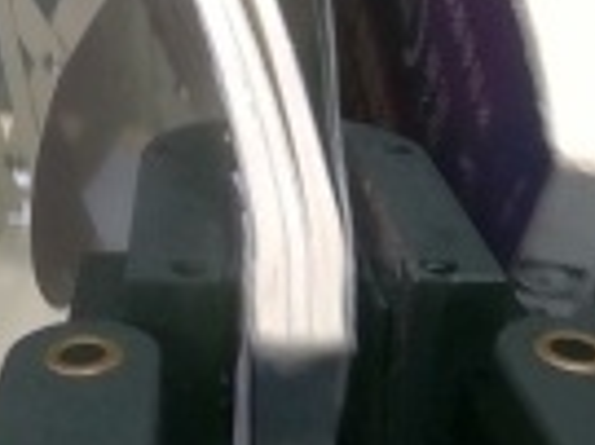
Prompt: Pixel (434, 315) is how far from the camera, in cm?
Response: 7.7

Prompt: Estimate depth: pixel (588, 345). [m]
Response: 0.074

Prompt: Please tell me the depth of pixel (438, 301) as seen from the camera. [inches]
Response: 3.0

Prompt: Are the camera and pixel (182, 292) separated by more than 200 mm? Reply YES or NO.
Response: NO.

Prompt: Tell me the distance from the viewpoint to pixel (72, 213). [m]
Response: 0.264

